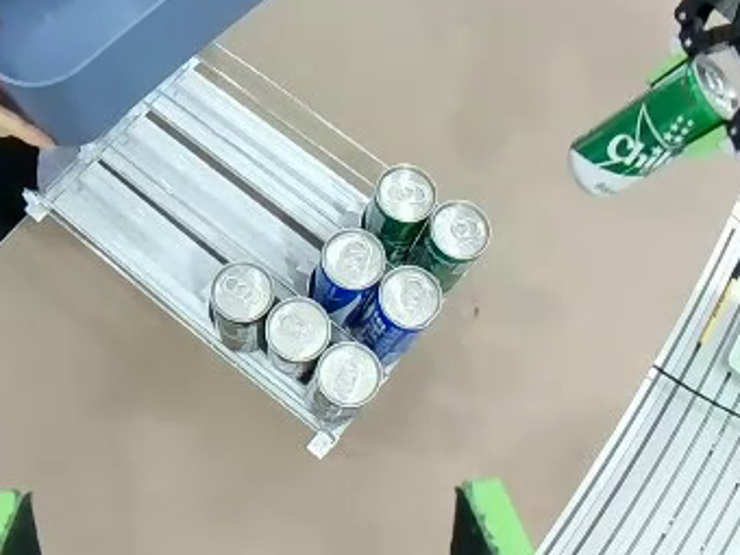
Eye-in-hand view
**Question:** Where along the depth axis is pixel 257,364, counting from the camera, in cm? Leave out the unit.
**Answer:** 70.7

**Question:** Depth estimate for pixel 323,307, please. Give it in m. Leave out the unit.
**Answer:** 0.675

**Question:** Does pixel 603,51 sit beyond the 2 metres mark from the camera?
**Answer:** no

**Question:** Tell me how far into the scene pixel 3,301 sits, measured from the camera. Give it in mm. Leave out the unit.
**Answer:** 699

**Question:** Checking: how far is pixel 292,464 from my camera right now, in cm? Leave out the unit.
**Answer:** 70.2

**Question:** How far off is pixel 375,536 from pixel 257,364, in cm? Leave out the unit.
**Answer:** 19.3

